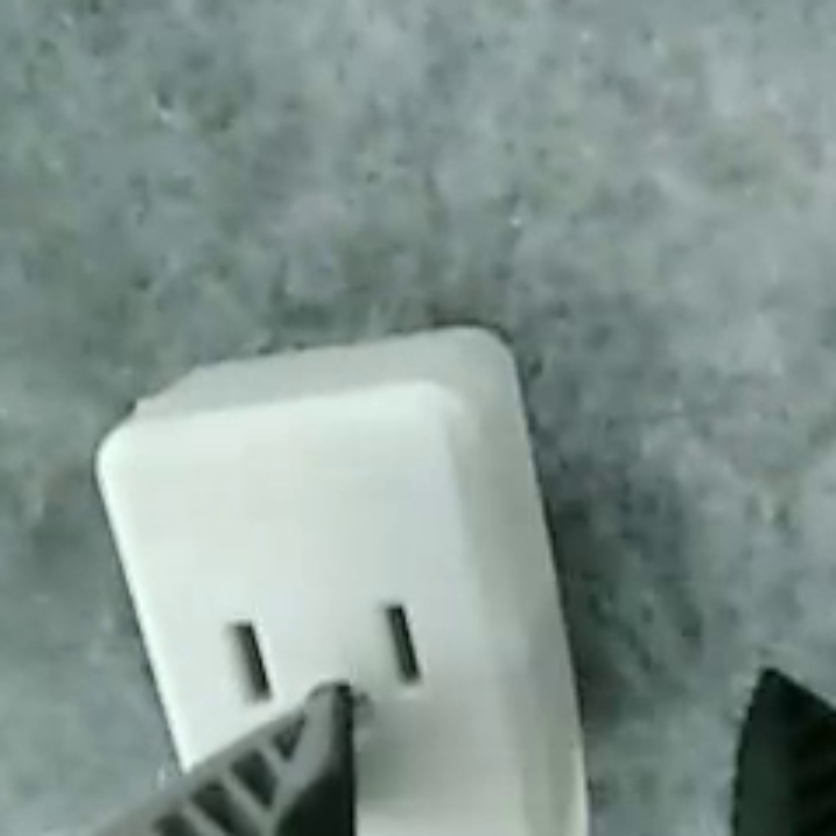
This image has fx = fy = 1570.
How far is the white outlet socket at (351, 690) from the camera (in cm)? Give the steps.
Physical size ≈ 3.7 cm
Edges: (170, 726), (568, 649)
Size in pixels = √((568 - 170)² + (726 - 649)²) = 405 px
Depth = focal length × physical size / size in pixels = 1570 × 3.7 / 405 = 14.3 cm
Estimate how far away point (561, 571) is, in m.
0.145
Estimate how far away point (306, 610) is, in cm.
14.0
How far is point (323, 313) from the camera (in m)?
0.139
